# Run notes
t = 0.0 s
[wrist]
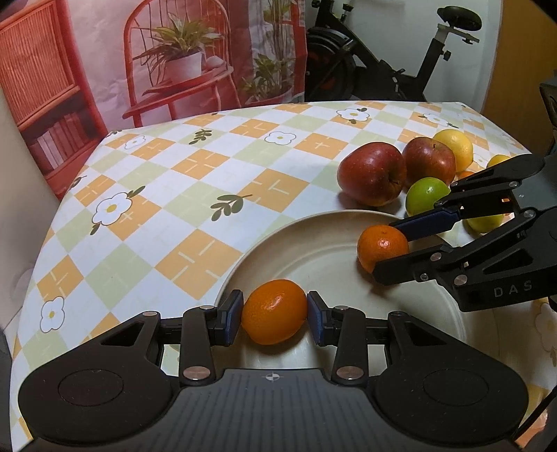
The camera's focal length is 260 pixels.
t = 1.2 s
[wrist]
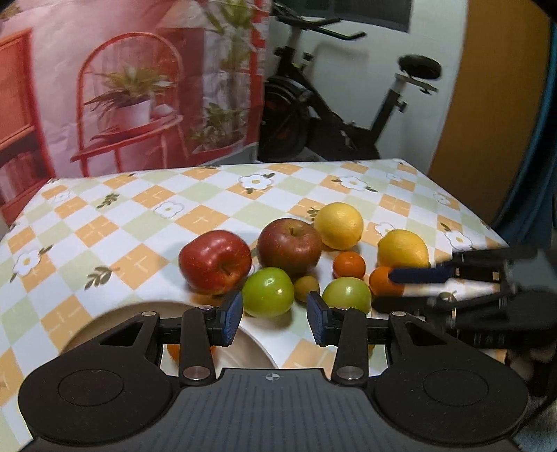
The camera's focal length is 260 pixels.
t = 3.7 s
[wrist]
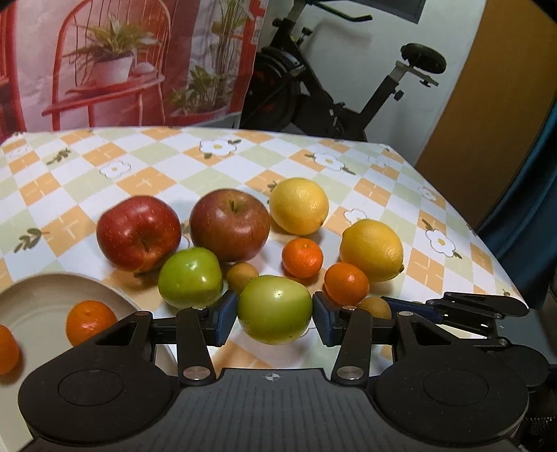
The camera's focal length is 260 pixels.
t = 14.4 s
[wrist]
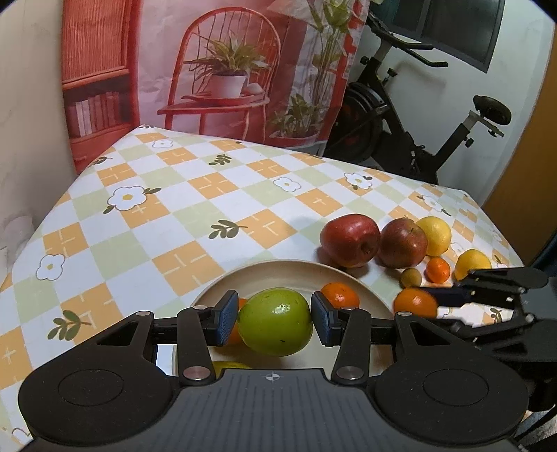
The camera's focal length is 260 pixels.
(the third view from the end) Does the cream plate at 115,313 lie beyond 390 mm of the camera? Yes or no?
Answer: No
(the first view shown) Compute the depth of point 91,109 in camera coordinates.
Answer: 493 mm
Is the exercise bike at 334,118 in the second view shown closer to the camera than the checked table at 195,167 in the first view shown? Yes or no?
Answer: No
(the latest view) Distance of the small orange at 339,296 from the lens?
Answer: 216 mm
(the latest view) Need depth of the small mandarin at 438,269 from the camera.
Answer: 290 mm
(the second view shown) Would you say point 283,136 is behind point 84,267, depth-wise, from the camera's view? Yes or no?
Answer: Yes
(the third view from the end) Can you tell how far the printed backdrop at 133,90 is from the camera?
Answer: 657 mm
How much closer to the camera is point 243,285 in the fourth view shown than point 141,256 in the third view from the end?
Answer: 52 mm
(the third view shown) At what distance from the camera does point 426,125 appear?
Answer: 1111 mm
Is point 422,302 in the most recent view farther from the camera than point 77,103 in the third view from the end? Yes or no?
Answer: No
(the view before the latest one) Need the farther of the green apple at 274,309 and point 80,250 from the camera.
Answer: Point 80,250
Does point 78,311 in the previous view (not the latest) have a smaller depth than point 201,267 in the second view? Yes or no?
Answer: Yes
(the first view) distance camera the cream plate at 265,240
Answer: 186 mm
